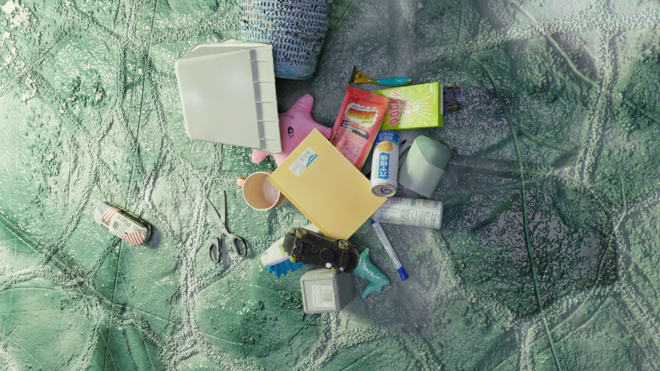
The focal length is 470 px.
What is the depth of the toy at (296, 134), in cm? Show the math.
Opposite edges: (253, 162), (320, 123)
Physical span ≈ 16.8 cm
Span in pixels = √((320 - 253)² + (162 - 123)²) = 78 px
Depth = focal length × physical span / span in pixels = 470 × 16.8 / 78 = 101.2 cm
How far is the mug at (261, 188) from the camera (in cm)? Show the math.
Opposite edges: (252, 173), (271, 209)
Physical span ≈ 8.8 cm
Span in pixels = √((271 - 252)² + (209 - 173)²) = 41 px
Depth = focal length × physical span / span in pixels = 470 × 8.8 / 41 = 100.9 cm
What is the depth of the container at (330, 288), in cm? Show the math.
Opposite edges: (301, 290), (355, 290)
Physical span ≈ 11.4 cm
Span in pixels = 355 - 301 = 54 px
Depth = focal length × physical span / span in pixels = 470 × 11.4 / 54 = 99.2 cm
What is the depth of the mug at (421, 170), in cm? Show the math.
Opposite edges: (436, 140), (411, 190)
Physical span ≈ 11.2 cm
Span in pixels = √((436 - 411)² + (190 - 140)²) = 56 px
Depth = focal length × physical span / span in pixels = 470 × 11.2 / 56 = 94.0 cm
